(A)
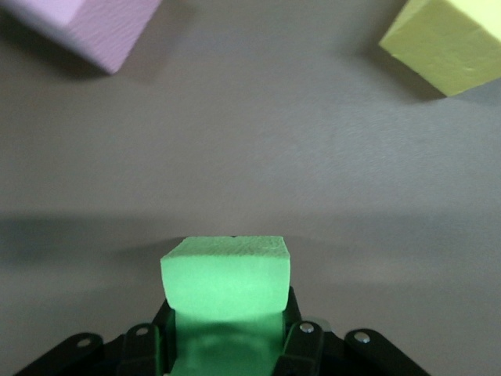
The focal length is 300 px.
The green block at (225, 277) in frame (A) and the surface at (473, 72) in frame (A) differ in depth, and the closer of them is the green block at (225, 277) in frame (A).
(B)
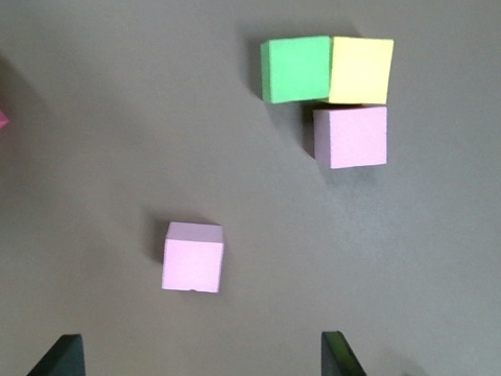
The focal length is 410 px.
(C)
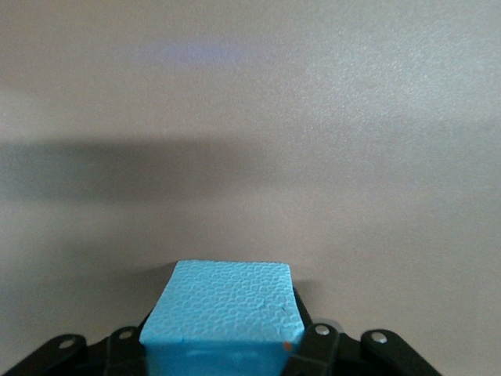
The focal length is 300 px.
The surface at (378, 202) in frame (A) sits 213 mm from the camera.
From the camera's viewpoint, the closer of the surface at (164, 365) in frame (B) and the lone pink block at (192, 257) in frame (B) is the lone pink block at (192, 257) in frame (B).
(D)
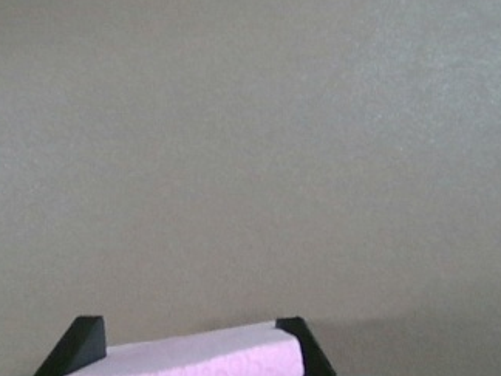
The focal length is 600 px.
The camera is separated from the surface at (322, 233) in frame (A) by 211 mm.
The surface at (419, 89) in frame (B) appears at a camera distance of 476 mm.
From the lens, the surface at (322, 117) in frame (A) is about 210 mm away.
